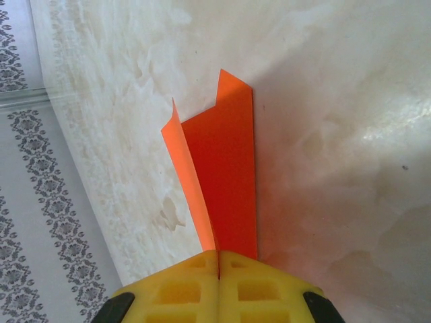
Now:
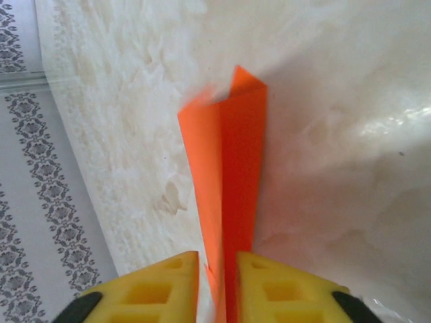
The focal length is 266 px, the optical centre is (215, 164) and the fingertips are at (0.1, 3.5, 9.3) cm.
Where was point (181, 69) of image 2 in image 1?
[170, 82]
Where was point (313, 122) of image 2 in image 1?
[306, 134]
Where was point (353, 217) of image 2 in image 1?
[357, 237]
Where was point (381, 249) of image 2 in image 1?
[389, 273]
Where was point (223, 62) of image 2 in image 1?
[210, 73]
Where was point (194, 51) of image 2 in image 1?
[181, 63]
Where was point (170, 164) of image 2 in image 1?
[165, 179]
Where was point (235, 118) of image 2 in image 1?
[222, 130]
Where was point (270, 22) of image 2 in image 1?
[254, 29]
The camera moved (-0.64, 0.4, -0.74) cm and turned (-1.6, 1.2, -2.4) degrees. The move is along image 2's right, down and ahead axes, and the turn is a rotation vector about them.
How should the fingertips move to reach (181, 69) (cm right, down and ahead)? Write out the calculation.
Match in image 1: (170, 82)
Lens distortion: small
Without the rotation = (170, 82) rotated by (1.6, -1.2, 2.4) degrees = (167, 72)
Disparity in x = 167 - 181 = -14 px
Pixels from centre = 167 - 215 = -48 px
Depth = (focal length * move right - pixels from centre * move ahead) / disparity = (266 * (-0.64) - (-48) * (-0.74)) / (-14) = (-170.24 - 35.52) / (-14) = -205.76 / (-14) = 14.7 cm
Right of the camera = (x - centre x) * depth / focal length = (181 - 215) * 14.7 / 266 = -1.9 cm
Down from the camera = (y - centre y) * depth / focal length = (69 - 164) * 14.7 / 266 = -5.2 cm
From the fingertips = (right, down, depth) - fingertips = (-1.9, -5.2, 14.7) - (0.1, 3.5, 9.3) = (-2.0, -8.7, 5.4) cm
Between the fingers? no
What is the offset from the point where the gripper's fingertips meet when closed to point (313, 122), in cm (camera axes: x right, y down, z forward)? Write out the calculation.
Match in image 1: (306, 134)
Lens distortion: small
Without the rotation = (306, 134) rotated by (1.6, -1.2, 2.4) degrees = (301, 130)
Disparity in x = 301 - 313 = -12 px
Pixels from centre = 301 - 215 = 86 px
Depth = (focal length * move right - pixels from centre * move ahead) / disparity = (266 * (-0.64) - 86 * (-0.74)) / (-12) = (-170.24 - (-63.64)) / (-12) = -106.6 / (-12) = 8.9 cm
Right of the camera = (x - centre x) * depth / focal length = (313 - 215) * 8.9 / 266 = 3.3 cm
Down from the camera = (y - centre y) * depth / focal length = (122 - 164) * 8.9 / 266 = -1.4 cm
From the fingertips = (right, down, depth) - fingertips = (3.3, -1.4, 8.9) - (0.1, 3.5, 9.3) = (3.2, -4.9, -0.4) cm
Between the fingers? no
